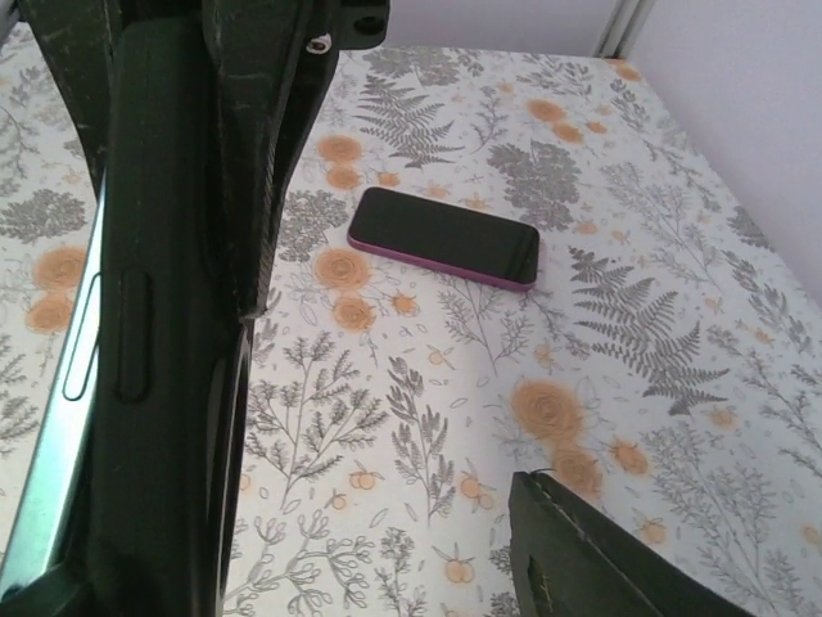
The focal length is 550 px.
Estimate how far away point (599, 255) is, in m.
0.450
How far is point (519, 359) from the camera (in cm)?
37.7
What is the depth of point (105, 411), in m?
0.066
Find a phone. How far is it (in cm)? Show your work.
Location: (447, 238)
Edge pixels: (355, 216), (536, 261)
Size in the image = sqrt((536 - 355)**2 + (261 - 216)**2) = 187 px
True size ~ 14.5 cm
Depth = focal length * true size / size in the image = 550 * 14.5 / 187 = 42.6 cm
